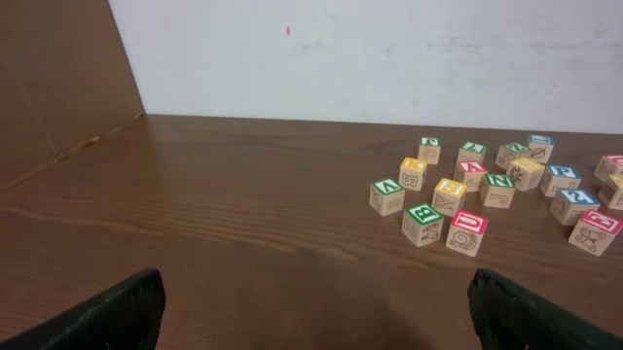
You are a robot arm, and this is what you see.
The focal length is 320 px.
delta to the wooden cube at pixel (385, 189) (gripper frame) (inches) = right by 3.3 / down by 4.1 / forward by 10.0
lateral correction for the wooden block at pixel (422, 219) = right
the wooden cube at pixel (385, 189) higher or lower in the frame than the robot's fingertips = higher
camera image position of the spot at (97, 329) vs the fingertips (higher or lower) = lower
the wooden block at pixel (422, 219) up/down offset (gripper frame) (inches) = down by 4.3
